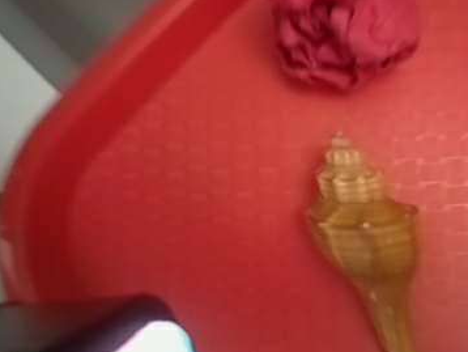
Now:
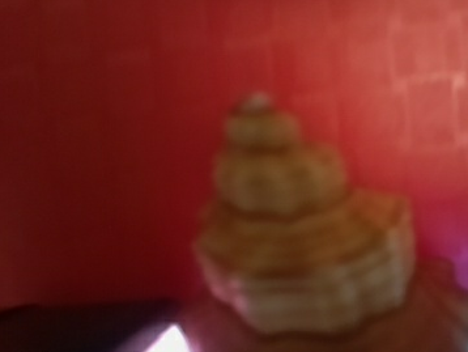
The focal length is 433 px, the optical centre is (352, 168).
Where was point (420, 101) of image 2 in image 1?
[381, 144]
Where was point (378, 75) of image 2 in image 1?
[366, 133]
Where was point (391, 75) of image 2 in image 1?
[371, 134]
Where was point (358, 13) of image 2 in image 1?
[359, 111]
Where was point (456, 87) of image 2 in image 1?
[395, 139]
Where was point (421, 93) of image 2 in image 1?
[382, 141]
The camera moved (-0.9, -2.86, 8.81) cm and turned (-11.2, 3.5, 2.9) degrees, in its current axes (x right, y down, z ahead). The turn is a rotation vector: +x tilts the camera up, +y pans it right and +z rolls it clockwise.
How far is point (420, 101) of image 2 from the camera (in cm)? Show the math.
Match in image 1: (381, 144)
Lens distortion: small
Without the rotation = (381, 144) rotated by (11.2, -3.5, -2.9) degrees = (351, 56)
Parallax in x = 351 − 420 = -69 px
Pixels from centre = 351 − 352 = -1 px
Depth = (focal length × move right − pixels from centre × move ahead) / parallax = (433 × (-0.9) − (-1) × 8.81) / (-69) = (-389.7 − (-8.81)) / (-69) = -380.89 / (-69) = 5.5 cm
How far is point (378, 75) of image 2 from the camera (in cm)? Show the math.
Match in image 1: (366, 133)
Lens distortion: small
Without the rotation = (366, 133) rotated by (11.2, -3.5, -2.9) degrees = (335, 45)
Parallax in x = 335 − 378 = -43 px
Pixels from centre = 335 − 352 = -17 px
Depth = (focal length × move right − pixels from centre × move ahead) / parallax = (433 × (-0.9) − (-17) × 8.81) / (-43) = (-389.7 − (-149.77)) / (-43) = -239.93 / (-43) = 5.6 cm
